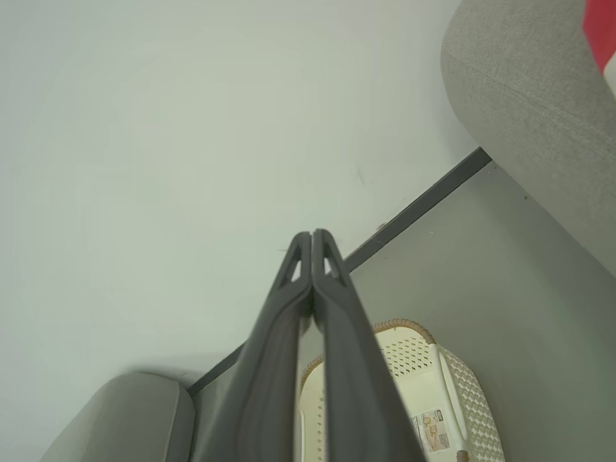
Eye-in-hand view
what depth is pixel (186, 291) at
(in mm) Roughly is fine. 834
farther from camera: pixel (489, 213) than pixel (159, 56)? yep
Could you estimate how far pixel (205, 260) is from the camera in mm? Roughly is fine. 760
Estimate how far from the lens pixel (378, 150) is. (in mm) Roughly is fine. 594
Depth estimate for pixel (82, 251), please. (in mm) Roughly is fine. 710
